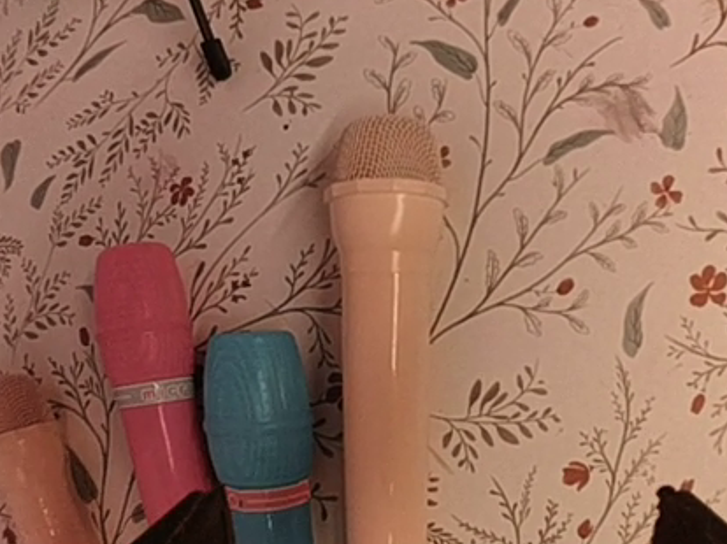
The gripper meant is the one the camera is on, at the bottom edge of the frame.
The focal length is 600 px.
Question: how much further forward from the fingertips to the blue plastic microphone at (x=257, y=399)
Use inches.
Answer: 4.0

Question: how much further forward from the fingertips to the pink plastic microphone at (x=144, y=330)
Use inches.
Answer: 4.8

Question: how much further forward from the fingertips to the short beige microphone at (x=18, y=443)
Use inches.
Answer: 3.6

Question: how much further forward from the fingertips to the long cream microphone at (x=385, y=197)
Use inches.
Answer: 5.4

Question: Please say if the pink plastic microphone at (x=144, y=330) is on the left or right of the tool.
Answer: left

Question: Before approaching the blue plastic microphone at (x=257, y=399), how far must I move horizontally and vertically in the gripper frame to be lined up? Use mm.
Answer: left: 68 and down: 63

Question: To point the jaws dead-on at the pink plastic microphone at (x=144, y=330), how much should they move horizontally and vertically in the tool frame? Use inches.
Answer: left: 4.8 and down: 1.9

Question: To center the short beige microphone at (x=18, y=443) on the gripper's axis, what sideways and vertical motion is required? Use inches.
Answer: left: 7.7 and down: 3.8

